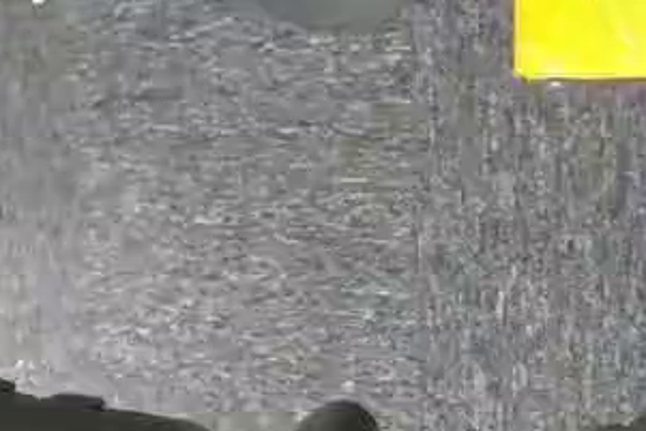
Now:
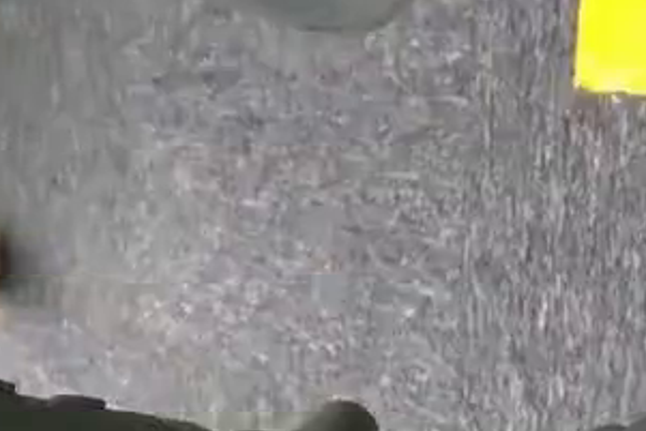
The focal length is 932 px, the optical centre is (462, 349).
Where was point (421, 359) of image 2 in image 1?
[383, 360]
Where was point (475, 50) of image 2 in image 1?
[414, 49]
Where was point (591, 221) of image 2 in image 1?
[541, 208]
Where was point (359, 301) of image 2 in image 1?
[316, 309]
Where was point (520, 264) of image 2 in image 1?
[474, 257]
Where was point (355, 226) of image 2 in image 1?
[307, 234]
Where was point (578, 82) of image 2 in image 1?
[518, 72]
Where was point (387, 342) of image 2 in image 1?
[347, 346]
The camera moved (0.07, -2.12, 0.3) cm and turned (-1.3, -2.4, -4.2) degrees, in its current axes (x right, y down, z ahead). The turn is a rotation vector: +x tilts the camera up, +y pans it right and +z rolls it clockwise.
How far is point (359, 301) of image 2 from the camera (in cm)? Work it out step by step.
In image 1: (316, 309)
Lens distortion: small
With the camera's turn undone = (316, 309) rotated by (1.3, 2.4, 4.2) degrees = (360, 279)
Shift in y = 279 - 301 = -22 px
Pixels from centre = 279 - 349 = -70 px
Depth = (focal length · move down - pixels from centre · move ahead) / shift = (932 · (-2.12) - (-70) · 0.3) / (-22) = (-1975.84 - (-21)) / (-22) = -1954.84 / (-22) = 88.9 cm
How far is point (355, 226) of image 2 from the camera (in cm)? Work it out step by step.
In image 1: (307, 234)
Lens distortion: small
With the camera's turn undone = (307, 234) rotated by (1.3, 2.4, 4.2) degrees = (356, 204)
Shift in y = 204 - 226 = -22 px
Pixels from centre = 204 - 349 = -145 px
Depth = (focal length · move down - pixels from centre · move ahead) / shift = (932 · (-2.12) - (-145) · 0.3) / (-22) = (-1975.84 - (-43.5)) / (-22) = -1932.34 / (-22) = 87.8 cm
